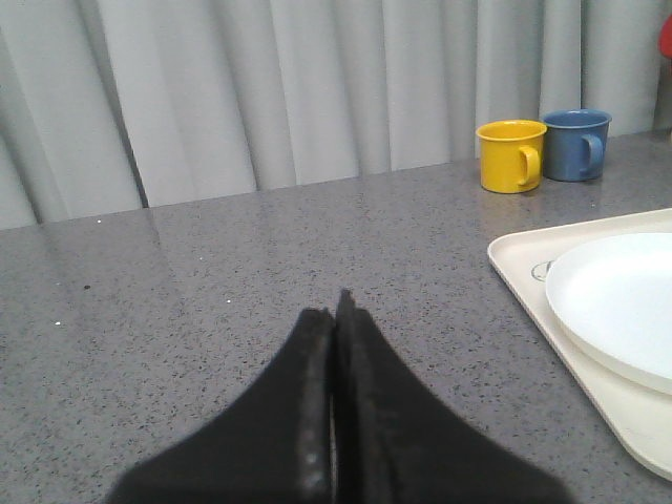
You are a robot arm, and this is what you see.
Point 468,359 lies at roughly 35.3 cm from the camera.
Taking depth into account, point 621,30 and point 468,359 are 54.3 cm apart.
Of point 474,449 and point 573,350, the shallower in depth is point 474,449.
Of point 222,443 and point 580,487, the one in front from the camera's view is point 222,443.
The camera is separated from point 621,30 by 66.9 cm.
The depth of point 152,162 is 68.3 cm.
